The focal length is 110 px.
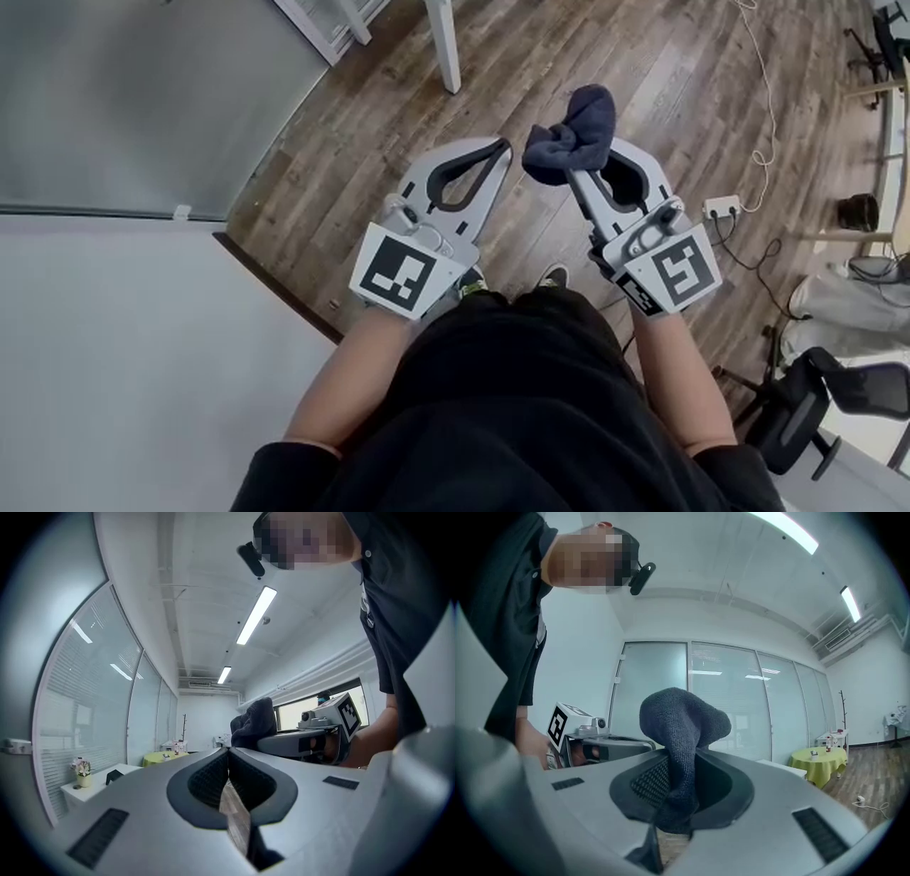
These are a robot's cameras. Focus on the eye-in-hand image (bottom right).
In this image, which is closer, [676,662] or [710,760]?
[710,760]

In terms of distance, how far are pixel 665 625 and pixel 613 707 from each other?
139.0cm

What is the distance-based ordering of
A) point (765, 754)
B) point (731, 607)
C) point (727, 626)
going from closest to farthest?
point (765, 754) < point (727, 626) < point (731, 607)

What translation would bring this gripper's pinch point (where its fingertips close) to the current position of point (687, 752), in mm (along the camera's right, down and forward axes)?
(11, -2, -19)

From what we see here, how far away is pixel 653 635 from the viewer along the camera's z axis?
1.425 metres

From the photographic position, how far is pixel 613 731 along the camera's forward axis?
1.060 meters

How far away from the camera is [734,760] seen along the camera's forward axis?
69 mm

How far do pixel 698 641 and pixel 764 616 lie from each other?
6.769 feet

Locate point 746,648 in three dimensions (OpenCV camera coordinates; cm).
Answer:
(100.7, -73.5, 150.7)

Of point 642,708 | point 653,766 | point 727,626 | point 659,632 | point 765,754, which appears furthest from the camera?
point 727,626

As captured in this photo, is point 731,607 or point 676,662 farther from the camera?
point 731,607

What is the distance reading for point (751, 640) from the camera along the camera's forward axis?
1579mm

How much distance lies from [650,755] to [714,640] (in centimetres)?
171.4

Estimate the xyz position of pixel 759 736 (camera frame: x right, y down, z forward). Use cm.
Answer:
(95.5, 53.6, 114.5)

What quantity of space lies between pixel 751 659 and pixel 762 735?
1.129m

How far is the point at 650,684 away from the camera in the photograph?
1.238m

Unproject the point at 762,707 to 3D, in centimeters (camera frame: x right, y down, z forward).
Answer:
(106.6, 17.8, 125.3)

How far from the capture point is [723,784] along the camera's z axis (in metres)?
0.055

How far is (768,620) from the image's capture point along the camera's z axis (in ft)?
6.112

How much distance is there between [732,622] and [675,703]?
7.335 feet

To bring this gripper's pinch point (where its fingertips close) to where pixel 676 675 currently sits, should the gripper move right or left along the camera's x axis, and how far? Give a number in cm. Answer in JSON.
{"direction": "left", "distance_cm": 7.6}

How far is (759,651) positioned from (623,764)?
6.939 ft

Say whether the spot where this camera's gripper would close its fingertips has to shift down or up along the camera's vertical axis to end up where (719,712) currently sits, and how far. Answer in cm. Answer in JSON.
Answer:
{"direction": "up", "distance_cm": 3.3}

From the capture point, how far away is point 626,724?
109.8cm

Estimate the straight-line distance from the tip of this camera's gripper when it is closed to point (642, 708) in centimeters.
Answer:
5.2

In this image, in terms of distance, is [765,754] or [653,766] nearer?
[653,766]

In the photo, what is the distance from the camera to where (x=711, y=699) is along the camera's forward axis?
123.6cm
